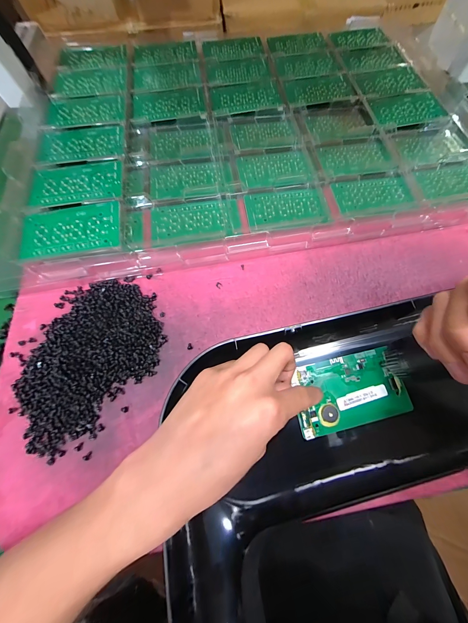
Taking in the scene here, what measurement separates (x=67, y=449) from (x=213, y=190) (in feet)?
1.00

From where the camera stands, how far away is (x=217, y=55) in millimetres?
397

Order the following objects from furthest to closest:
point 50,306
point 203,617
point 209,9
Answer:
point 209,9 > point 50,306 > point 203,617

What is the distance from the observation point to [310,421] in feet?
0.85

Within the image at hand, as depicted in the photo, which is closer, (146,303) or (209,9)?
(146,303)

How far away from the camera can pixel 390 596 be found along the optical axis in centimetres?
35.0

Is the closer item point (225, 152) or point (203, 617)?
point (203, 617)

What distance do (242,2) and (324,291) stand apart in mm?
934

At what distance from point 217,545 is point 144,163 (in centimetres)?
41.1

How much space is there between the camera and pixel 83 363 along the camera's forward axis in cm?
28.5

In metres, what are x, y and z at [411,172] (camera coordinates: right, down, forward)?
(0.246, -0.194, 0.316)

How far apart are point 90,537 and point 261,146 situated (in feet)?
1.38

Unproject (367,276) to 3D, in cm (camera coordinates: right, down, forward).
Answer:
(16.0, -4.5, 29.9)

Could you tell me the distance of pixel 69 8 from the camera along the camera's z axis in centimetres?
63.0

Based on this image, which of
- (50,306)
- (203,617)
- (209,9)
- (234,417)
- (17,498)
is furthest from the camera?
(209,9)

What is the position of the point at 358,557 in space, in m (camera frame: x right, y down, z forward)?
(0.159, 0.293, 0.374)

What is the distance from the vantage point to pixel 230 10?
65.0 cm

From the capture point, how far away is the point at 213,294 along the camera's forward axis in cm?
30.7

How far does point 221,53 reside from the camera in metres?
0.40

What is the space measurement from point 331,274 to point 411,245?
11.1 cm

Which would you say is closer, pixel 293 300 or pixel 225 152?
pixel 293 300

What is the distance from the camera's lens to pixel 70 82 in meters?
0.39

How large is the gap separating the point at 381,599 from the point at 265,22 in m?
1.23
